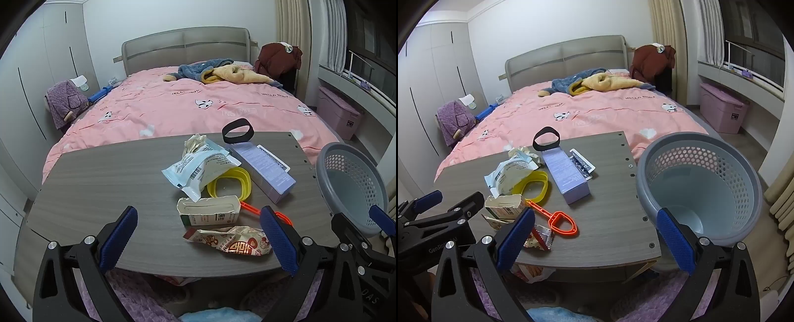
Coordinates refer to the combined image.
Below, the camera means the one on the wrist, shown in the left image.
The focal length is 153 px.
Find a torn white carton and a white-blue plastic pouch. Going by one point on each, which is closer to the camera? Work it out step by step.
Torn white carton: at (209, 210), depth ≈ 19.6 cm
White-blue plastic pouch: at (198, 171), depth ≈ 21.7 cm
Comparison: 19.6 < 21.7
Answer: torn white carton
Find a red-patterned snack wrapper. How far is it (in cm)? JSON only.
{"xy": [232, 241], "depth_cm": 18.1}
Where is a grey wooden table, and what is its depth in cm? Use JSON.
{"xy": [99, 178], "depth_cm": 30.2}
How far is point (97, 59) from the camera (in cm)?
162.4
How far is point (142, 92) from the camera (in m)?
0.967
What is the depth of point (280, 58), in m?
1.052
